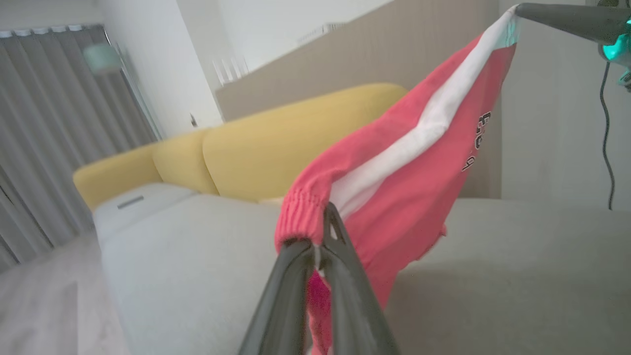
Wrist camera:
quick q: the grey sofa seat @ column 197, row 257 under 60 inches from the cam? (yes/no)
Yes

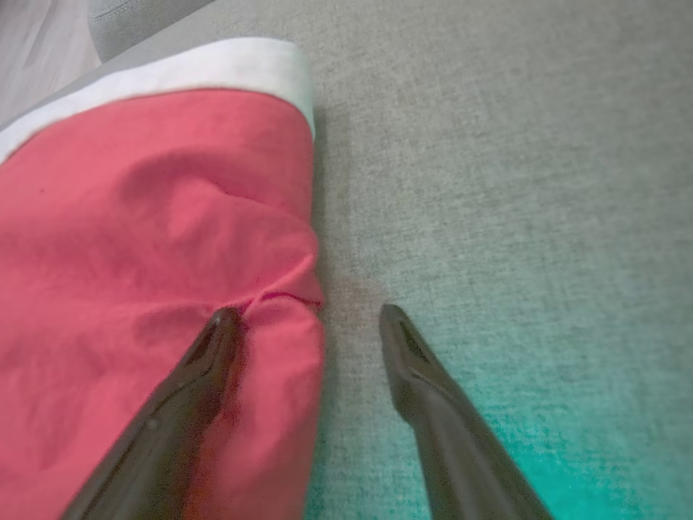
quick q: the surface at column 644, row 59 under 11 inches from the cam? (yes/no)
Yes

